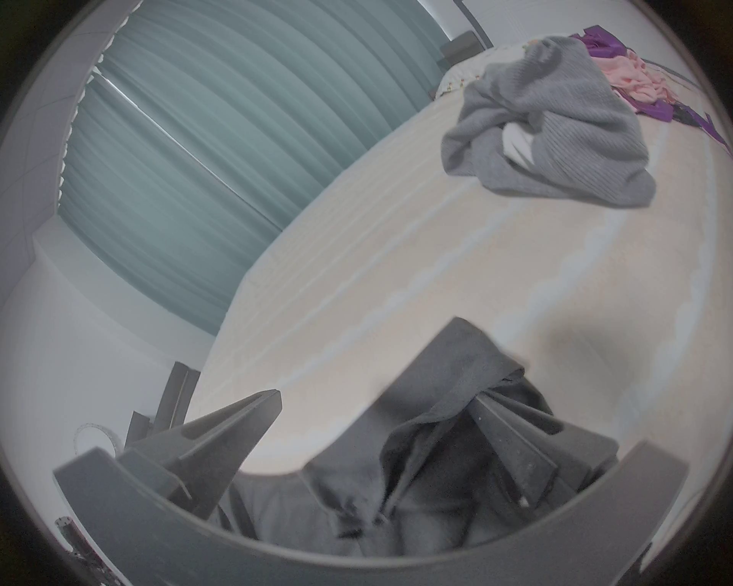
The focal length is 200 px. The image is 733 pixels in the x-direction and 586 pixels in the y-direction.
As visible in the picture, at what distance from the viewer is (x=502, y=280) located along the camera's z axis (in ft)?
0.375

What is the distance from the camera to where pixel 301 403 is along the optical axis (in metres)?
0.174

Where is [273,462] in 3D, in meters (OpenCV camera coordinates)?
(-0.094, 0.170, 0.150)

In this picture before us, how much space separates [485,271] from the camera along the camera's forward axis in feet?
0.415

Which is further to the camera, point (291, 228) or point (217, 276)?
point (217, 276)

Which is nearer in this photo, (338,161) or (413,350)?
(413,350)

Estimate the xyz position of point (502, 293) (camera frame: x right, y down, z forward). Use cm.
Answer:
(8.6, 0.0, 11.0)

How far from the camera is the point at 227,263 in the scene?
1395 mm

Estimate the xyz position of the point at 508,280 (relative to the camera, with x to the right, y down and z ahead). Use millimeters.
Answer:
(92, -8, 111)

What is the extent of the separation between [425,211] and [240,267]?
165.7 cm

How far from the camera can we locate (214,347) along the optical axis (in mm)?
682

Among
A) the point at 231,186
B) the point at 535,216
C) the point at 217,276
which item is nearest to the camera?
the point at 535,216

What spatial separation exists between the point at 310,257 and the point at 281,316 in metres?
0.137

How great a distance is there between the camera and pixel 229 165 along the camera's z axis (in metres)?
0.955

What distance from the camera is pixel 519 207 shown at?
0.130m

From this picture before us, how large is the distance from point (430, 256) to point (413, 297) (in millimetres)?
43

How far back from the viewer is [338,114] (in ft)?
2.936

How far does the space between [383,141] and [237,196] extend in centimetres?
100.7

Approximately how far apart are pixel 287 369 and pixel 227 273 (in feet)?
5.454

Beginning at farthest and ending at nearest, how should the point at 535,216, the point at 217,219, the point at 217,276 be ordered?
the point at 217,276, the point at 217,219, the point at 535,216

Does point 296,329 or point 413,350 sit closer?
point 413,350

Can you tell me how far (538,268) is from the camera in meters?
0.100

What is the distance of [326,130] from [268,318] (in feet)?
3.820
